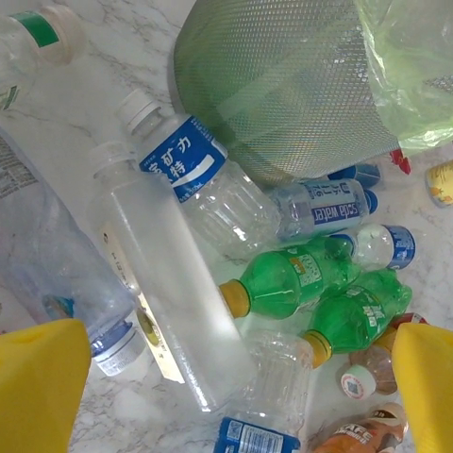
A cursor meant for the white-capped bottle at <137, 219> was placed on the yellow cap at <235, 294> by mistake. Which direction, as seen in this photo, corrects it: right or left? Left
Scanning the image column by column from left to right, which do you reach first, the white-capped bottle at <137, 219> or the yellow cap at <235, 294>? The white-capped bottle
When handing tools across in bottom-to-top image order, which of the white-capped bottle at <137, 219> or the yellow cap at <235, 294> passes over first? The yellow cap
